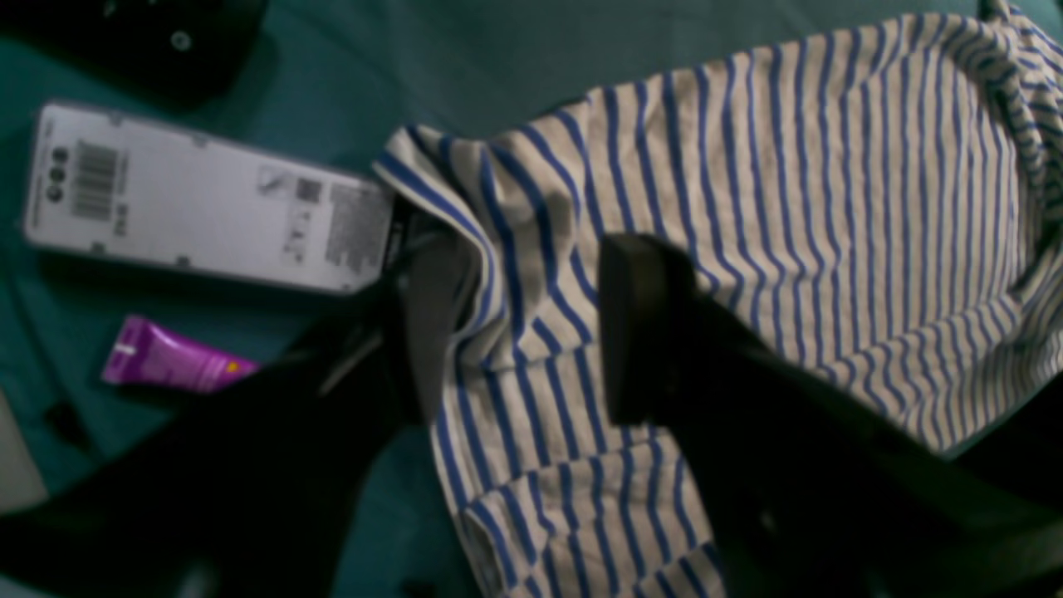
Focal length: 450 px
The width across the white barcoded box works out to 4.8 cm.
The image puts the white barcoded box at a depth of 15.7 cm.
